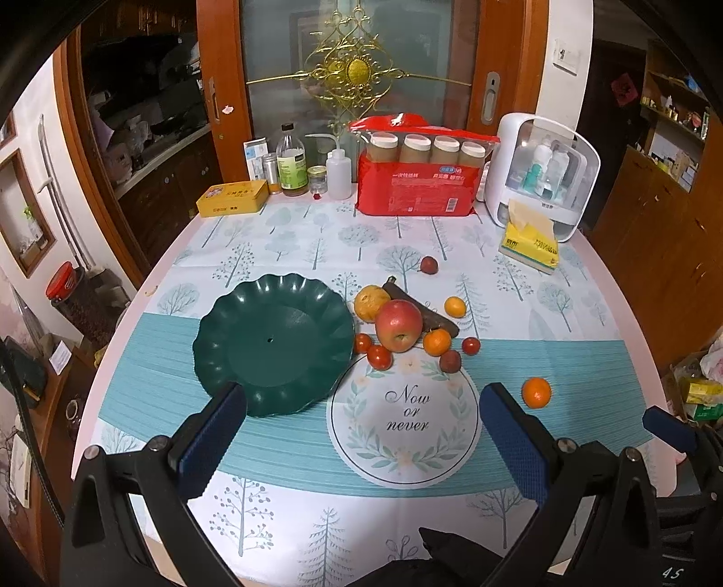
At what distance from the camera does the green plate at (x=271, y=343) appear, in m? 0.388 metres.
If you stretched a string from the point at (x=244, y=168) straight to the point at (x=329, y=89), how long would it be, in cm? 34.9 centimetres.
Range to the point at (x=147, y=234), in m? 1.125 metres.
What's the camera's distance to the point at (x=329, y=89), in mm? 556 millimetres.
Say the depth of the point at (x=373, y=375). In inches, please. 14.4 inches.
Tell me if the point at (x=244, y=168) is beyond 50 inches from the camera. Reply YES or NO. NO.
